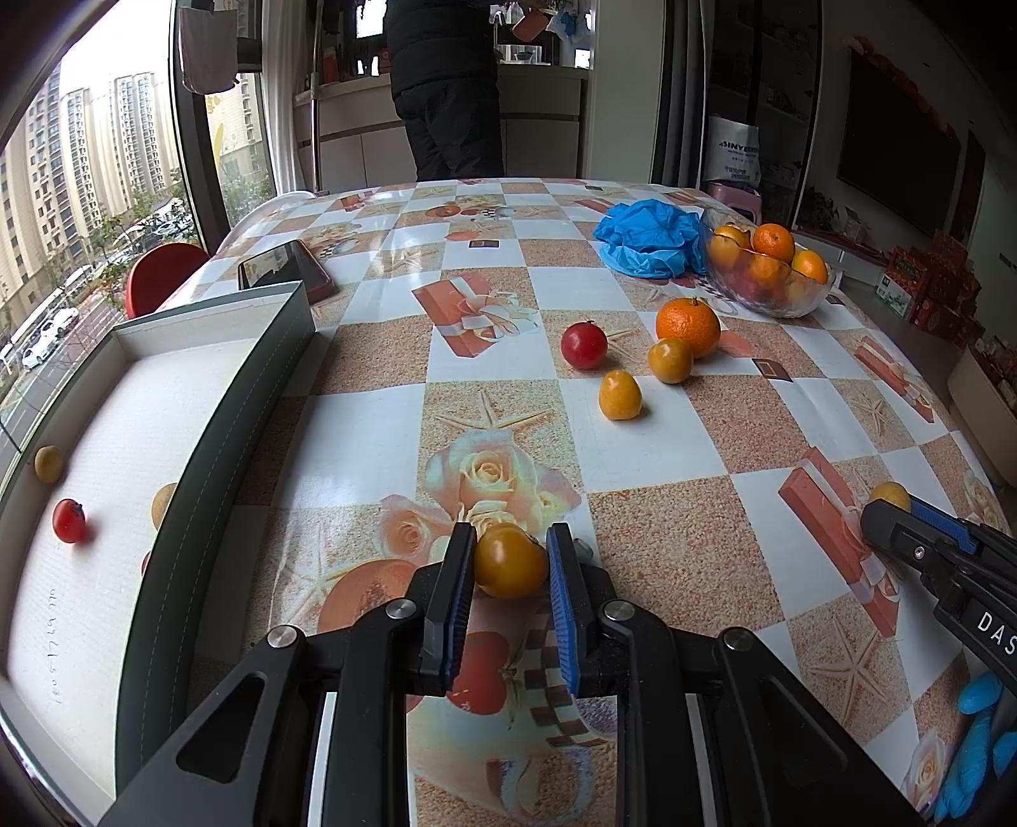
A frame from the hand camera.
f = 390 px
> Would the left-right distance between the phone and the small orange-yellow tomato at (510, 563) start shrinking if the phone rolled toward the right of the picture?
yes
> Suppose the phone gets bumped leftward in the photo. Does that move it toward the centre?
no
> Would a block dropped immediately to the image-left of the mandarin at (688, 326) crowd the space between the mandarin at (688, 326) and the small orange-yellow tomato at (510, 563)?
yes
